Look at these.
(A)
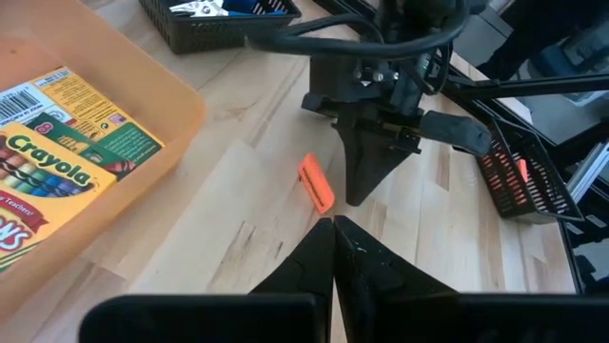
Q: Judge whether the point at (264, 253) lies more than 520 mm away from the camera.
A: No
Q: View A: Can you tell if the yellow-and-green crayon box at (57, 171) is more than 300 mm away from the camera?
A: No
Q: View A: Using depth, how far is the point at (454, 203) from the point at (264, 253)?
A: Around 277 mm.
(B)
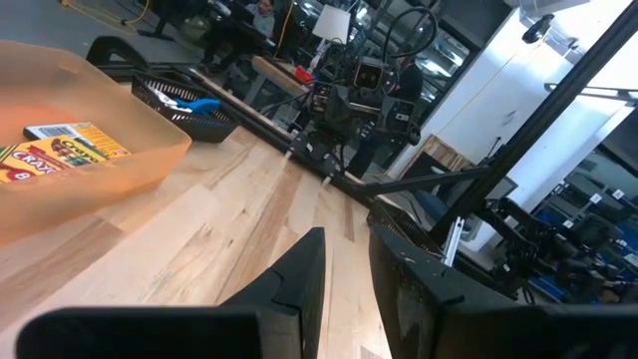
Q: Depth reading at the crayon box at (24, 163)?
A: Close to 277 mm.
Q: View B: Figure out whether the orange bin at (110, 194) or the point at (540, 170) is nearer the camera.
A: The orange bin at (110, 194) is closer to the camera.
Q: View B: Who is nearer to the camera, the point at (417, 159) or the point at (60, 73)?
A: The point at (60, 73) is closer.
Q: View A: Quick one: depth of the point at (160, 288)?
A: It's about 209 mm away.
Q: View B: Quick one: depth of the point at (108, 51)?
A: Estimated at 597 mm.
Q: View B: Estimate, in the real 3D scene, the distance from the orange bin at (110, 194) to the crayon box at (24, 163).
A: Approximately 69 mm.
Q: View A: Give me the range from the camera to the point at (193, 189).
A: It's 254 mm away.
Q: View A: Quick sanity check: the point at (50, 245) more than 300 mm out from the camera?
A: No
